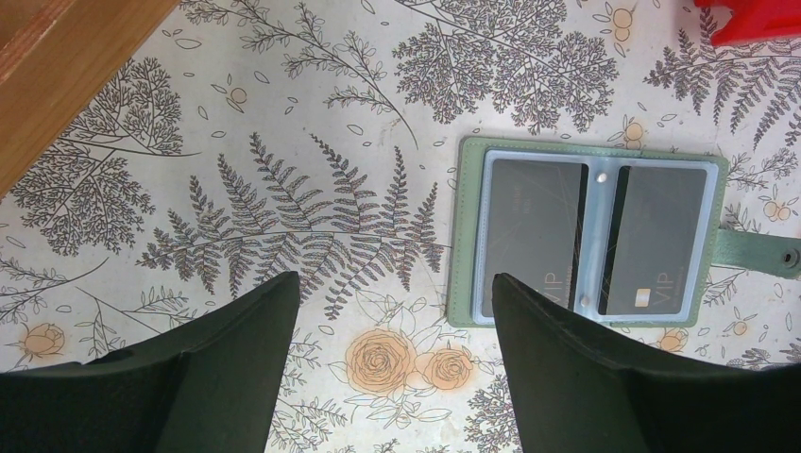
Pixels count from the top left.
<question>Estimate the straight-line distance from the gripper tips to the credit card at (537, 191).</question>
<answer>10.6 centimeters</answer>
